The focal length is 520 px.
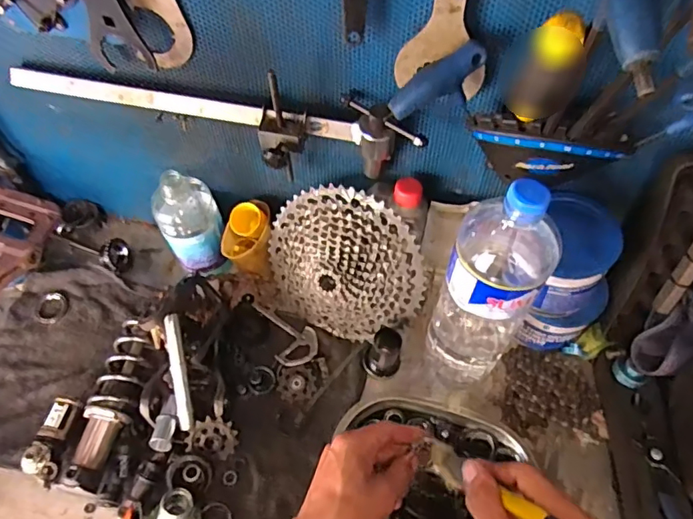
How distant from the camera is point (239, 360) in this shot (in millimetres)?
636

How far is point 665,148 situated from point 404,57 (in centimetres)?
26.5

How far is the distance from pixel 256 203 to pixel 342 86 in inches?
8.32

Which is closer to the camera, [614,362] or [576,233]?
[576,233]

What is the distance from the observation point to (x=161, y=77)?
534 mm

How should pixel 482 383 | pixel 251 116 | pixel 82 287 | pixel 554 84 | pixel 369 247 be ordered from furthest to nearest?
1. pixel 82 287
2. pixel 482 383
3. pixel 369 247
4. pixel 251 116
5. pixel 554 84

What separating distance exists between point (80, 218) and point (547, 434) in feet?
2.22

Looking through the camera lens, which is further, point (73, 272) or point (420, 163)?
point (73, 272)

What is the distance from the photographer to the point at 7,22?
498mm

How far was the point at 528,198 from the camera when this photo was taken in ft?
1.31

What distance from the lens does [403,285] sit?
591mm

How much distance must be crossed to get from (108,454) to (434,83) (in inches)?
19.85

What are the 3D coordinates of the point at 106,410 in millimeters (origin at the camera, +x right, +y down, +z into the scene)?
(-268, 168, 585)

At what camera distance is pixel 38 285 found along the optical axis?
709 millimetres

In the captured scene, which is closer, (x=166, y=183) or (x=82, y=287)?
(x=166, y=183)

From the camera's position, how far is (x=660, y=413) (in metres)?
0.56

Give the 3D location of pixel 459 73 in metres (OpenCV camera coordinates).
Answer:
(0.091, -0.149, 0.421)

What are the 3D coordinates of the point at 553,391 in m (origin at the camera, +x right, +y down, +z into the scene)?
(0.244, 0.156, 0.620)

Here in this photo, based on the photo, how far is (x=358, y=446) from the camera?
0.44m

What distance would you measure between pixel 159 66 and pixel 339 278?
11.08 inches

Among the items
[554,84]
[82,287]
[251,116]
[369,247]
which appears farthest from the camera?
[82,287]

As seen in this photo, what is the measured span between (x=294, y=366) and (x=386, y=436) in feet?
0.65

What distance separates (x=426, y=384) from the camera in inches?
25.09
